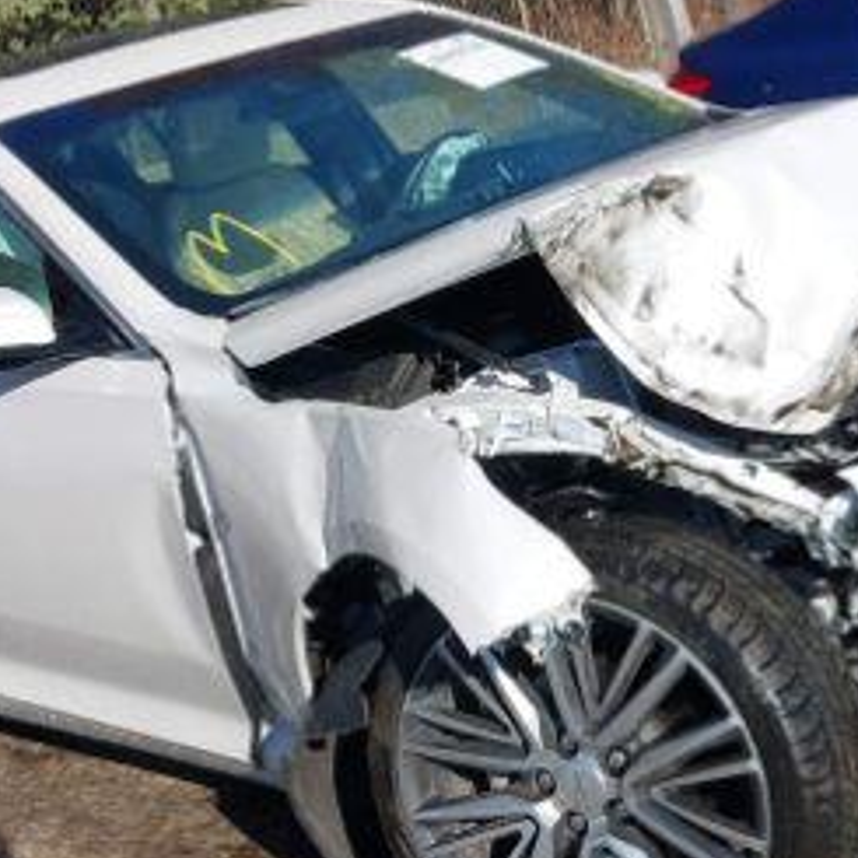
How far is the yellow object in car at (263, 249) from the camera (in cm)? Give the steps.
Opposite edges: (178, 270), (339, 211)
Real size ≈ 34.4 cm
Size in pixels = sqrt((339 - 178)^2 + (270 - 211)^2) = 171 px
Focal length ≈ 2150 px
Depth = focal length * real size / size in pixels = 2150 * 34.4 / 171 = 432.5 cm
